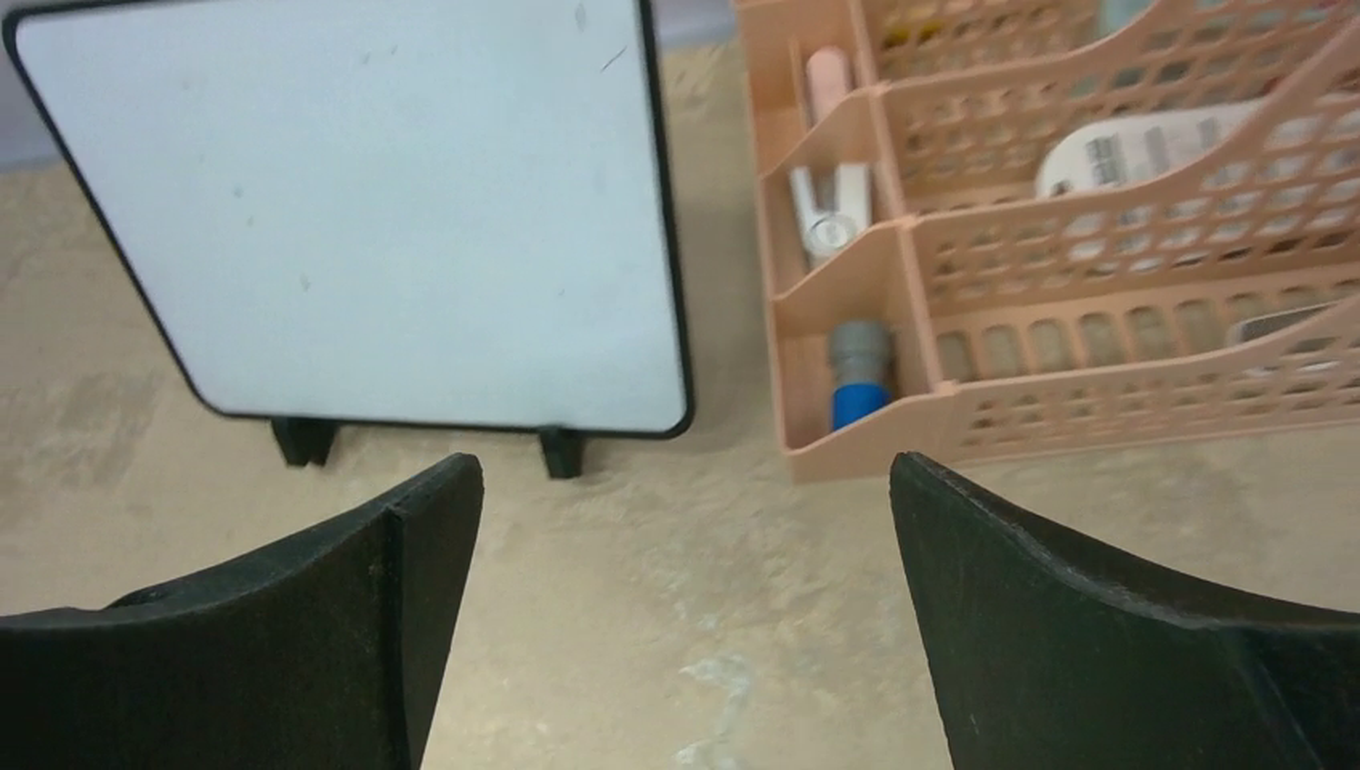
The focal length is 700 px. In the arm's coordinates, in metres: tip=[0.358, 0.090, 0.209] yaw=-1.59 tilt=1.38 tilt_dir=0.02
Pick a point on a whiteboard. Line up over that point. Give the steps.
Whiteboard: at (371, 167)
Spot straight below the gripper: (777, 624)
Gap right in the picture ≈ -0.149 m
Gap up in the picture ≈ 0.169 m
Picture right, in the arm's axes = (cos(yaw), sin(yaw)) = (cos(-1.59), sin(-1.59)) = (-0.019, -1.000)
Picture up, in the arm's axes = (-sin(yaw), cos(yaw)) = (1.000, -0.019)
Move = gap right × picture right + gap up × picture up = -0.149 × (-0.019, -1.000) + 0.169 × (1.000, -0.019) = (0.172, 0.146) m
Goal = tip + move = (0.358, 0.090) + (0.172, 0.146) = (0.530, 0.236) m
Distance to move = √(0.172² + 0.146²) = 0.226 m
Lined up to begin with (within 0.02 m)? 0.226 ≥ 0.02, so no
